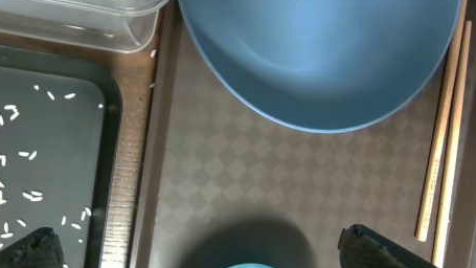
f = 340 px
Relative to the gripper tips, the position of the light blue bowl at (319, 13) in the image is higher.
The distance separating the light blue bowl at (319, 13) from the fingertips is 0.226 metres.
